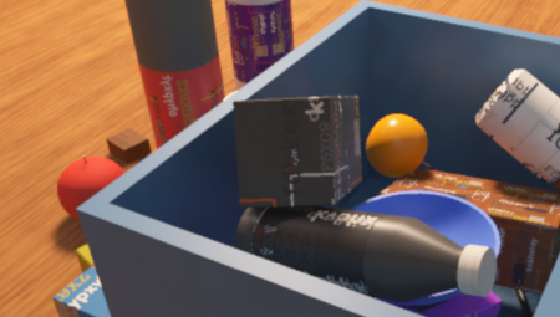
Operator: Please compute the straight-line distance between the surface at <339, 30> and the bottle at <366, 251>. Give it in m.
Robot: 0.310 metres
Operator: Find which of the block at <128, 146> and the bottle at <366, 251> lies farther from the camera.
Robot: the block
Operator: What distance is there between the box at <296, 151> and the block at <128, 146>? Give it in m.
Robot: 0.479 metres
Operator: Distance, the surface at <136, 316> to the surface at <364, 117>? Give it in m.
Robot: 0.377 metres
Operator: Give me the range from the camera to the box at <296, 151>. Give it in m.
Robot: 0.461 metres
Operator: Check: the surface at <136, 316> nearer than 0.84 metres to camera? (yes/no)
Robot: yes
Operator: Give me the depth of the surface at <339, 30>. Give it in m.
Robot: 0.672 metres
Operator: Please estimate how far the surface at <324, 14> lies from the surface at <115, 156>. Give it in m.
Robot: 0.526 metres
